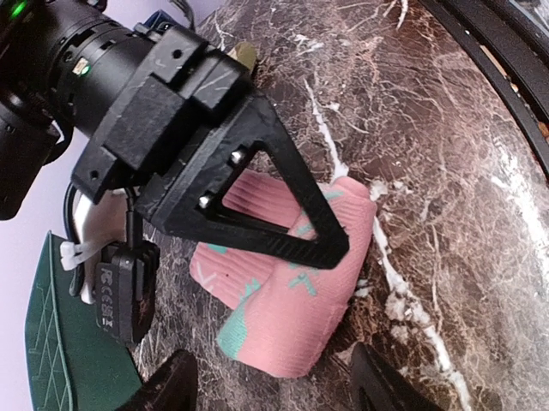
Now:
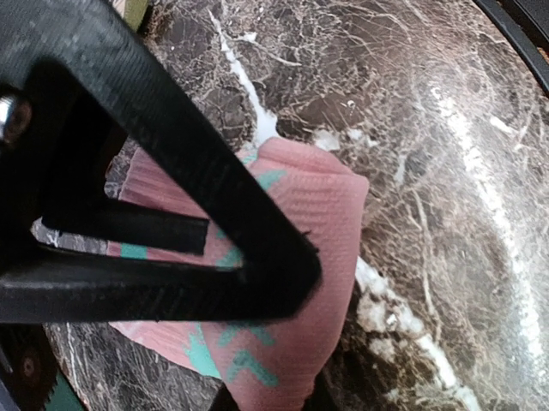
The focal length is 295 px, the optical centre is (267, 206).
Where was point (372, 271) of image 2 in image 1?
[399, 276]
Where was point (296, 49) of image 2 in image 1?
[366, 120]
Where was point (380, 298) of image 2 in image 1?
[402, 296]
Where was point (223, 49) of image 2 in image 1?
[314, 113]
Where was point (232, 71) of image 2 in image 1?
[320, 131]
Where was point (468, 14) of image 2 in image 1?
[488, 98]
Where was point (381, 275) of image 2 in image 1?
[404, 280]
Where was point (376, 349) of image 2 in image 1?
[395, 333]
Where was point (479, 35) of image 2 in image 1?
[492, 115]
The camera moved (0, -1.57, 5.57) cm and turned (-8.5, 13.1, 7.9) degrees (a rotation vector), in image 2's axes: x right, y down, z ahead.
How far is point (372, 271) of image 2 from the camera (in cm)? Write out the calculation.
In image 1: (399, 276)
Lens distortion: too large to triangulate
Depth ≈ 9.7 cm
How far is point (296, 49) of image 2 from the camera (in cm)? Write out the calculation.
In image 1: (366, 120)
Lens distortion: too large to triangulate
Depth ≈ 12.1 cm
